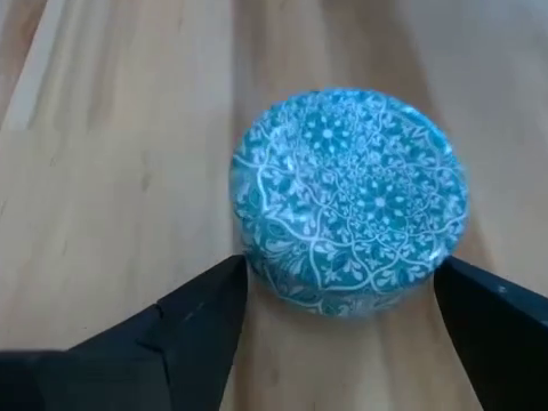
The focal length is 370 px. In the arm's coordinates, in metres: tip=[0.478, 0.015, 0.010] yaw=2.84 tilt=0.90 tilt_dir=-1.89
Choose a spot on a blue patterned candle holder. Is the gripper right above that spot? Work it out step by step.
Blue patterned candle holder: pixel (347, 195)
Going straight down, the gripper lands at: (348, 271)
Error right in the picture ~ -0.004 m
Error up in the picture ~ 0.008 m
Picture right, in the arm's axes = (cos(yaw), sin(yaw)) = (cos(2.84), sin(2.84)) = (-0.955, 0.297)
Picture up, in the arm's axes = (-sin(yaw), cos(yaw)) = (-0.297, -0.955)
Move = error right * picture right + error up * picture up = -0.004 * (-0.955, 0.297) + 0.008 * (-0.297, -0.955) = (0.001, -0.009) m
Target = tip + move = (0.478, 0.015) + (0.001, -0.009) = (0.479, 0.006) m
Length of the move = sqrt(0.001**2 + (-0.009)**2) = 0.009 m
Lined up (within 0.02 m)? 0.009 < 0.02, so yes
